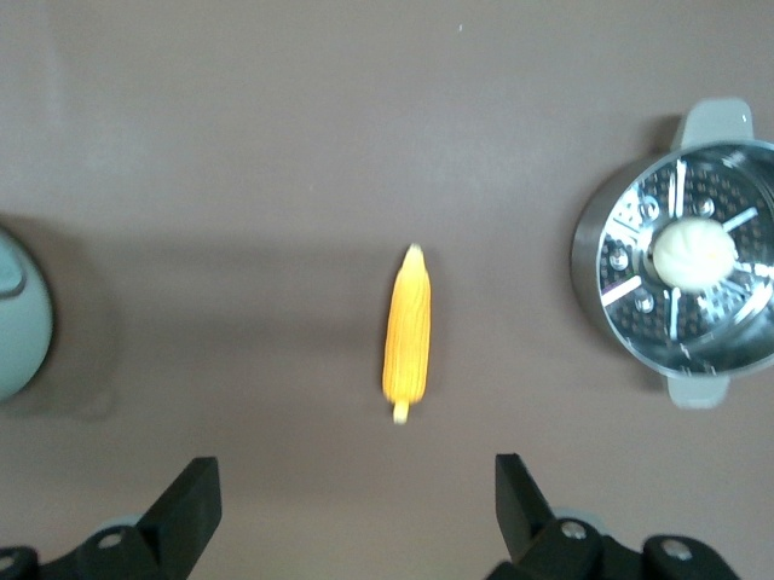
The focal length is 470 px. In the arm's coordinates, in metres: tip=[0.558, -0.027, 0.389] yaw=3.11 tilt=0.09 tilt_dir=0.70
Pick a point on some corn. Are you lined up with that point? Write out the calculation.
Corn: pixel (406, 344)
Spot straight below the gripper: (399, 287)
Offset right in the picture ≈ 0.009 m
Offset up in the picture ≈ -0.064 m
Picture right, in the arm's axes = (cos(yaw), sin(yaw)) = (cos(3.11), sin(3.11)) = (-1.000, 0.032)
Picture up, in the arm's axes = (-sin(yaw), cos(yaw)) = (-0.032, -1.000)
Move = offset right × picture right + offset up × picture up = 0.009 × (-1.000, 0.032) + (-0.064) × (-0.032, -1.000) = (-0.007, 0.064) m
Goal = tip + move = (0.558, -0.027) + (-0.007, 0.064) = (0.551, 0.037) m
Length of the move = √((-0.007)² + 0.064²) = 0.064 m
Lined up (within 0.02 m)? 0.064 ≥ 0.02, so no
